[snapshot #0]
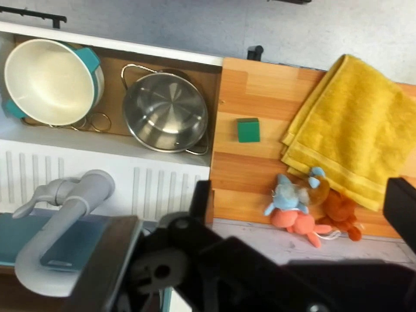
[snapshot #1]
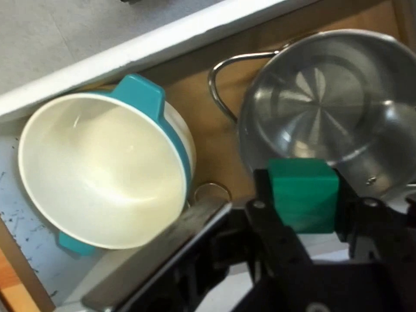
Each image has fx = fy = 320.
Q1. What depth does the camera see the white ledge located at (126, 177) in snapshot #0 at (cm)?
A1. The camera depth at the white ledge located at (126, 177) in snapshot #0 is 48.0 cm.

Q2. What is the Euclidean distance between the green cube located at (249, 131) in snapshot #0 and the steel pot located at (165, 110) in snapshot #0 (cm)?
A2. Straight-line distance, the green cube located at (249, 131) in snapshot #0 to the steel pot located at (165, 110) in snapshot #0: 15.2 cm.

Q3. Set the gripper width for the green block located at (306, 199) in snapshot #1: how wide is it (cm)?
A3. The green block located at (306, 199) in snapshot #1 is roughly 2.9 cm across.

